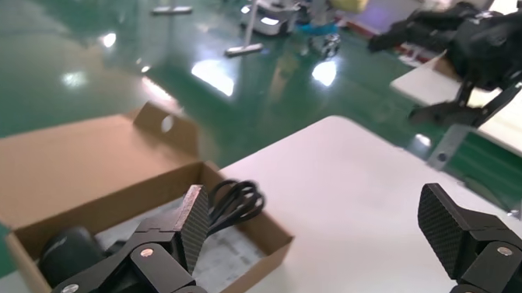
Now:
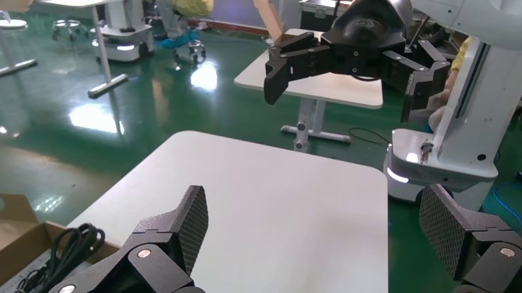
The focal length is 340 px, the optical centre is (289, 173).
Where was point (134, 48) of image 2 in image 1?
[276, 24]
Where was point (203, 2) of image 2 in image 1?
[356, 0]
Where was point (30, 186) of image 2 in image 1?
hidden
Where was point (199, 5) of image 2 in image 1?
[352, 2]
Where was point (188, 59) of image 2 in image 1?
[319, 50]
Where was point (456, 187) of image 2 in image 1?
out of view
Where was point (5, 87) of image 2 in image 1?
[159, 24]
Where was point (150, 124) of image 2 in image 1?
[264, 99]
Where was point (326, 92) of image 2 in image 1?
[490, 130]
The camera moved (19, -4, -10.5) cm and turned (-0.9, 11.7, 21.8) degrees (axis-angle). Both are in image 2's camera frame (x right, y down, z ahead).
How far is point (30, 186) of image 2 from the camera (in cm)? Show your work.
Same point in image 1: hidden, so can't triangulate
Depth: about 194.3 cm
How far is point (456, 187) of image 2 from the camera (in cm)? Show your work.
Same point in image 1: out of view, so can't triangulate
Depth: about 191.9 cm
